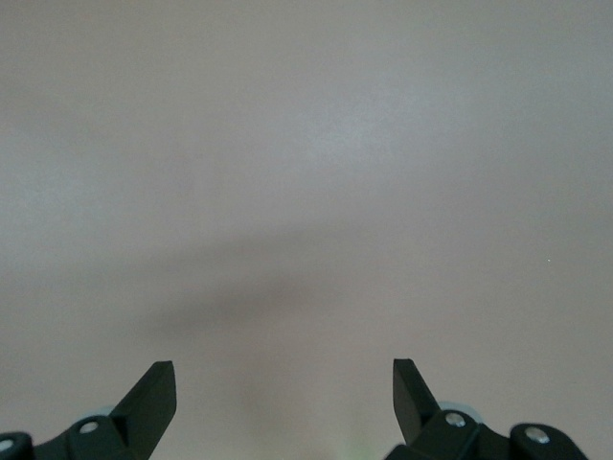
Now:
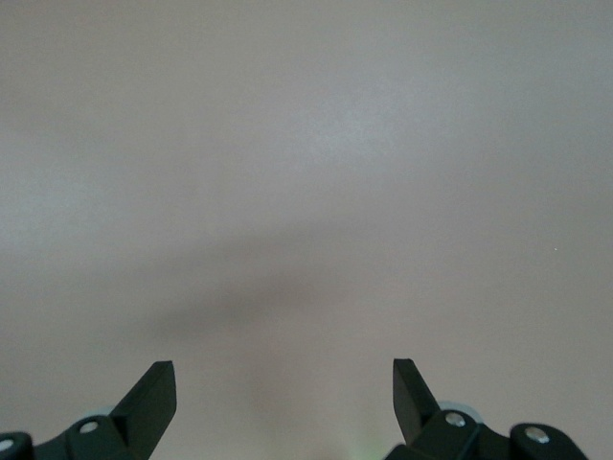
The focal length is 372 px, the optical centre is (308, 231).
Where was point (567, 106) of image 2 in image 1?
[564, 119]
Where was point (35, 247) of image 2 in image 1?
[29, 242]
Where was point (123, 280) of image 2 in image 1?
[116, 277]
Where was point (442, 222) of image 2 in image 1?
[436, 230]
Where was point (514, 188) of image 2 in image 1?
[509, 198]
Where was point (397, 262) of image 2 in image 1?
[390, 268]
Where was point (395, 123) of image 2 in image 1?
[392, 129]
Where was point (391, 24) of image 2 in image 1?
[391, 31]
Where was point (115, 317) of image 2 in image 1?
[107, 315]
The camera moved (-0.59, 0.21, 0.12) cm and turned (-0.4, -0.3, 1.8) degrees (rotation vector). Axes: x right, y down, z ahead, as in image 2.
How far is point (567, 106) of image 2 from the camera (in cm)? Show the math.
In image 1: (564, 119)
Lens distortion: small
Without the rotation = (564, 119) rotated by (0.4, 0.3, -1.8) degrees = (564, 108)
Parallax in x = 564 - 567 = -3 px, too small to triangulate
Depth ≈ 58.4 cm
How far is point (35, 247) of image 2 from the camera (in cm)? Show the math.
In image 1: (29, 242)
Lens distortion: small
Without the rotation = (29, 242) rotated by (0.4, 0.3, -1.8) degrees = (33, 248)
Parallax in x = 33 - 35 = -2 px, too small to triangulate
Depth ≈ 62.8 cm
